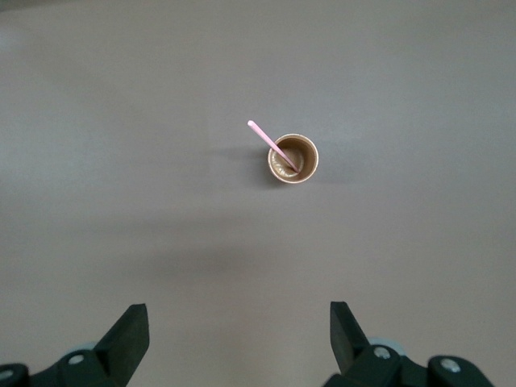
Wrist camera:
**Question:** If you want to line up with the orange-brown cup @ 300,149, is it a left or a right move?
[A] left [B] right
**Answer:** [B] right

**Question:** How far away along the pointing direction is the light pink chopstick @ 269,141 from the gripper fingertips?
[A] 33 centimetres [B] 61 centimetres
**Answer:** [A] 33 centimetres

**Question:** Tell me the distance from the viewpoint to the orange-brown cup @ 300,149.
[A] 28 centimetres [B] 57 centimetres [C] 7 centimetres [D] 14 centimetres
**Answer:** [B] 57 centimetres

**Question:** Is the gripper more to the left than the light pink chopstick @ 269,141 is?
[A] No [B] Yes
**Answer:** [B] Yes

